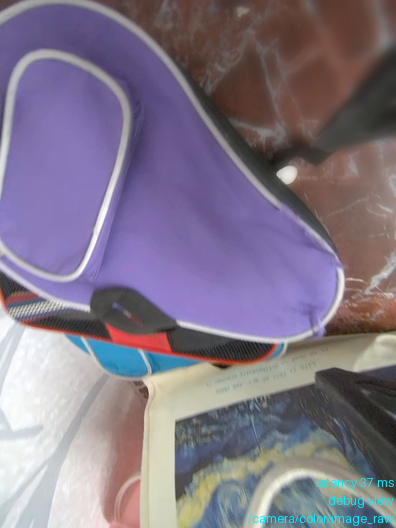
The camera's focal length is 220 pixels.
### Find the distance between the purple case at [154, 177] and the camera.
It's roughly 14.8 cm from the lens.

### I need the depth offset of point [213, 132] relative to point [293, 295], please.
Roughly -2.9 cm.

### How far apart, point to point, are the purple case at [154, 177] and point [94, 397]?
41.9 cm

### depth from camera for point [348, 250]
It's about 19.2 cm away.

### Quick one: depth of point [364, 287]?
About 20.9 cm from the camera.

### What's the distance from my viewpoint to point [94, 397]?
Somewhere near 40.3 cm.

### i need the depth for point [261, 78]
I'd say 13.8 cm.

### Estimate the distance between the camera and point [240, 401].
23.9 cm or so.

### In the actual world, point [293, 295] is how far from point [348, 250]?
It comes to 7.4 cm.

